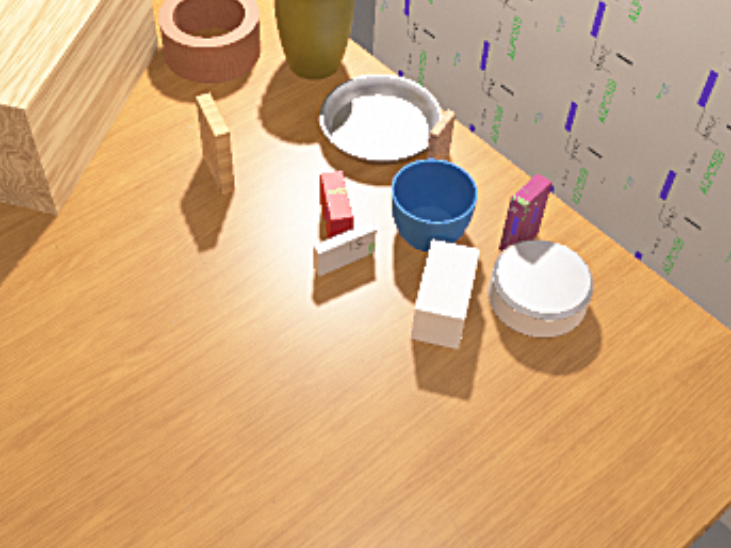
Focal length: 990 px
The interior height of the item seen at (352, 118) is 1.7 cm.
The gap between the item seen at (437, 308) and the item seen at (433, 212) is 1.0 cm.
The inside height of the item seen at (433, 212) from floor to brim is 5.1 cm.
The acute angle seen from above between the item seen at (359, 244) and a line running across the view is 30°.
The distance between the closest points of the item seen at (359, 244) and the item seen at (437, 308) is 5.1 cm.
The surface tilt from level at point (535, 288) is 0°.
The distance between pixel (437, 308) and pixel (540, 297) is 8.9 cm.
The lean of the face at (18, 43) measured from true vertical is 90°.
